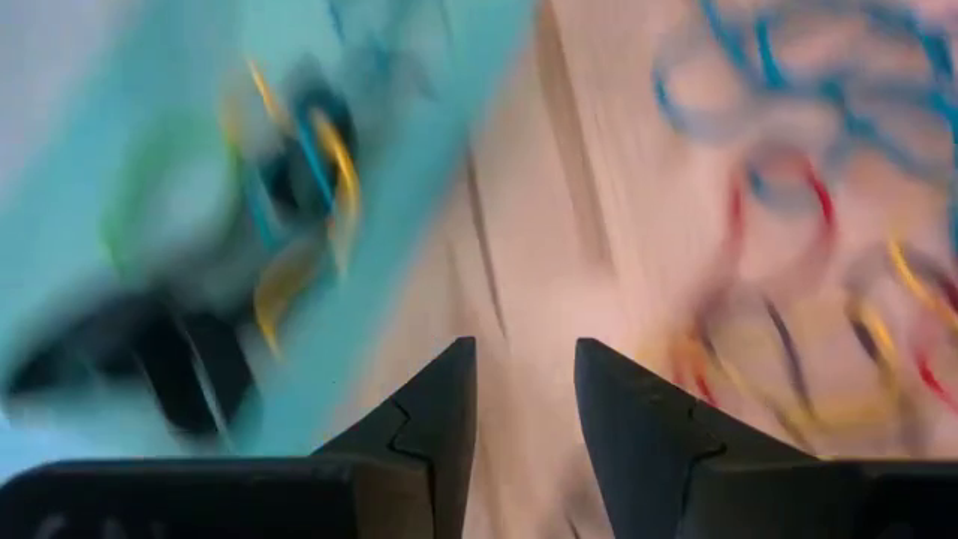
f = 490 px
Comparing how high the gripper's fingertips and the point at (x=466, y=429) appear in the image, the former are higher.
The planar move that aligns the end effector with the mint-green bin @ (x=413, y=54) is 39 mm left and 72 mm up.
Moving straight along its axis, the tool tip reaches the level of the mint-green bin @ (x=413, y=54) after 117 mm.
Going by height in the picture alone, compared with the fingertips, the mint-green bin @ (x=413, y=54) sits higher.
